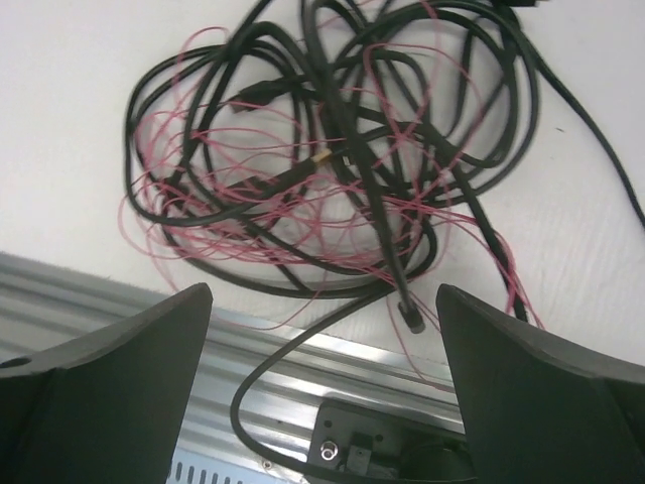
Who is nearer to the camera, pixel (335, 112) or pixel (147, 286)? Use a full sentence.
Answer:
Comparing how far pixel (335, 112) and pixel (147, 286) are from the camera, the nearer is pixel (335, 112).
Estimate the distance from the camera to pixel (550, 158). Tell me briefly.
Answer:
The scene depth at pixel (550, 158) is 27.8 centimeters.
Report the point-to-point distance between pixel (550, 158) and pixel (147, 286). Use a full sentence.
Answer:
Measured point to point, pixel (550, 158) and pixel (147, 286) are 32.7 centimeters apart.
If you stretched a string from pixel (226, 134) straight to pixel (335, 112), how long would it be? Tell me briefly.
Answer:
Pixel (226, 134) and pixel (335, 112) are 14.8 centimeters apart.
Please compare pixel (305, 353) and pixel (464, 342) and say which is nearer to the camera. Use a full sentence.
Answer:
Of the two, pixel (305, 353) and pixel (464, 342), the one nearest the camera is pixel (464, 342).
